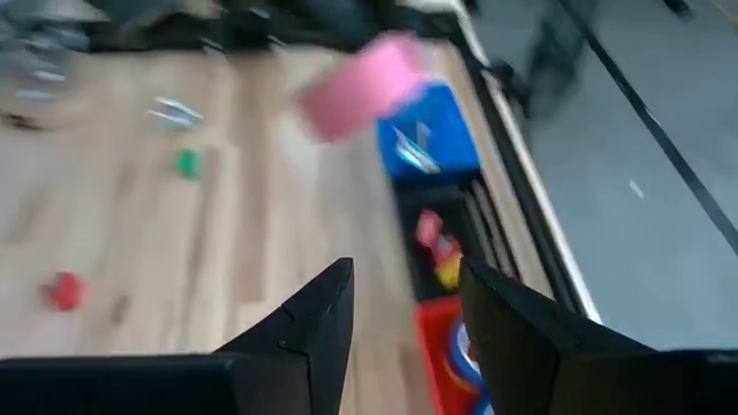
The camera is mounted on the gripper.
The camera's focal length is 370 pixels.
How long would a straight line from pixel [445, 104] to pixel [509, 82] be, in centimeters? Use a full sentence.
A straight line from pixel [445, 104] to pixel [509, 82] would be 15.1 centimeters long.
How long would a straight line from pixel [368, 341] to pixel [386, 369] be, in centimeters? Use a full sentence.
A straight line from pixel [368, 341] to pixel [386, 369] would be 3.3 centimeters long.
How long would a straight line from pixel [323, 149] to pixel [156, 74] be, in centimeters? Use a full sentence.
A straight line from pixel [323, 149] to pixel [156, 74] would be 31.9 centimeters long.
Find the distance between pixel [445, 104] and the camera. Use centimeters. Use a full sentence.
Pixel [445, 104] appears at a camera distance of 53.3 centimeters.
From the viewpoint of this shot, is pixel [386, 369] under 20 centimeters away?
No
